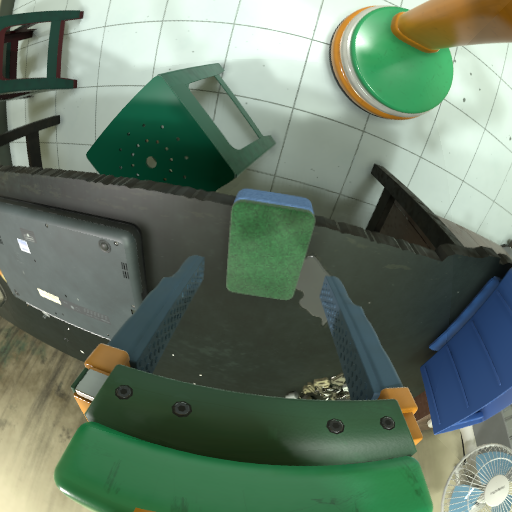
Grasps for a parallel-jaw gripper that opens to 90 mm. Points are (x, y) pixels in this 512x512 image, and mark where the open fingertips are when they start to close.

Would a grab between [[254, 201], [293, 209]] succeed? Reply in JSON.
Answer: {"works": false, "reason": "too_narrow"}

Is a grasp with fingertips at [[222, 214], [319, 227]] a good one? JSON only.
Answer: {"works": true}

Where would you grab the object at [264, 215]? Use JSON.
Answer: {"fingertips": [[221, 234], [313, 249]]}

